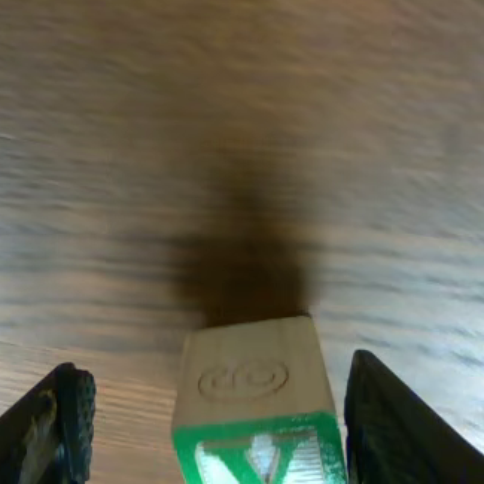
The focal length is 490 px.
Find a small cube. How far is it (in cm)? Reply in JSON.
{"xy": [255, 431], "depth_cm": 8.2}
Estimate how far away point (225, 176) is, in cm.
10.0
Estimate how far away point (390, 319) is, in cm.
10.9
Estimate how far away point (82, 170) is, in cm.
10.2
